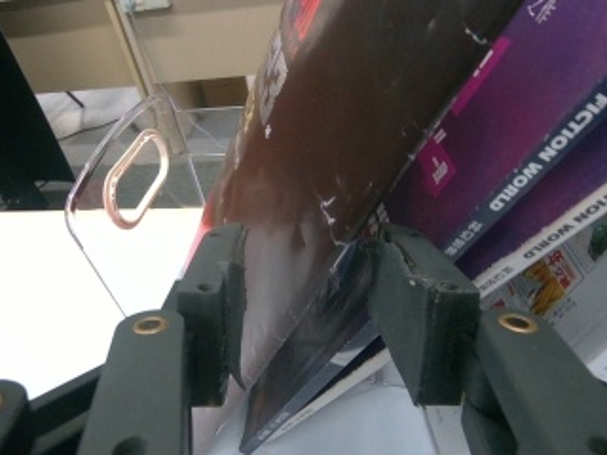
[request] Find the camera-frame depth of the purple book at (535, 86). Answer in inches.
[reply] 3.7in.
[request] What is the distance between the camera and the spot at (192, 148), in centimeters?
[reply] 32.6cm.
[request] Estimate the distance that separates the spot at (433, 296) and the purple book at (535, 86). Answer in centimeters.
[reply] 5.7cm.
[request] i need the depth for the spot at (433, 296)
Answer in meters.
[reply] 0.073m.
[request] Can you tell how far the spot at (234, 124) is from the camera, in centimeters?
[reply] 30.5cm.
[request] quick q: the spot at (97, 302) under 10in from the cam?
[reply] Nope.
